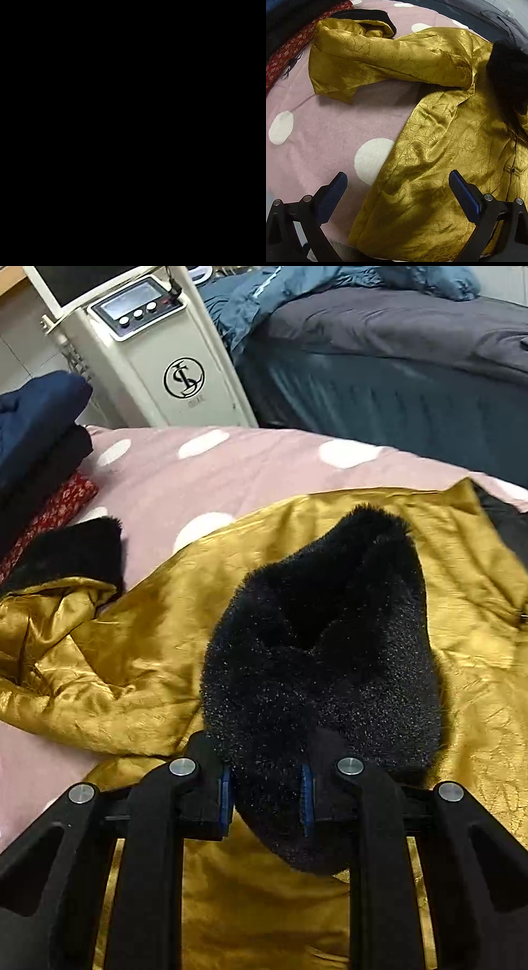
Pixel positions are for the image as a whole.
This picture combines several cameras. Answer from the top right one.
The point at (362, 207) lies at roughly 15.7 cm from the camera.
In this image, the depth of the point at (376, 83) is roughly 21.8 cm.
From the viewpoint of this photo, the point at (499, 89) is 21.3 cm away.
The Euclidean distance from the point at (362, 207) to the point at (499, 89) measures 35.7 cm.
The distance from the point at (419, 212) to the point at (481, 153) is 14.7 cm.
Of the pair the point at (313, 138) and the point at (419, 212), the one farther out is the point at (313, 138).
